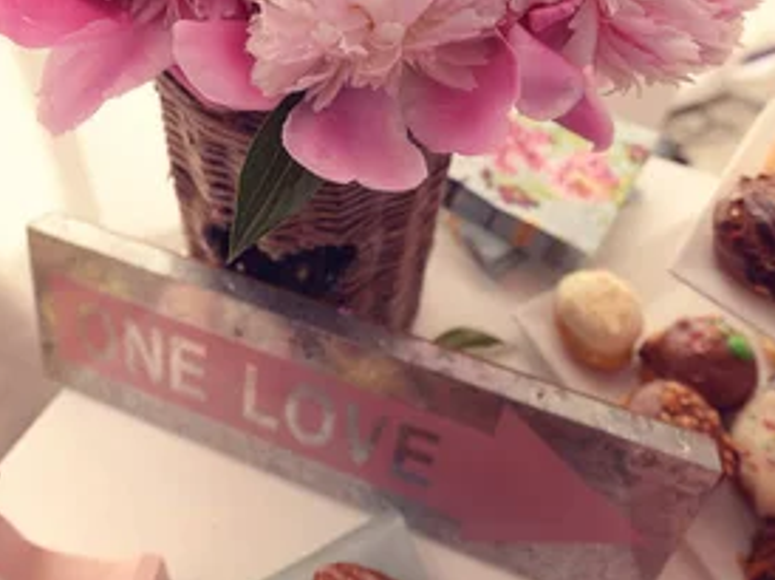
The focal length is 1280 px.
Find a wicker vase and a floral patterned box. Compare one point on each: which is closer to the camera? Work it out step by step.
Wicker vase: at (315, 239), depth ≈ 38.6 cm
Floral patterned box: at (544, 190), depth ≈ 54.6 cm
Depths: 38.6 < 54.6
Closer to the camera: wicker vase
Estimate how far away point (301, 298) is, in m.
0.411
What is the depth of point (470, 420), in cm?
40.4
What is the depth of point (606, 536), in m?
0.412
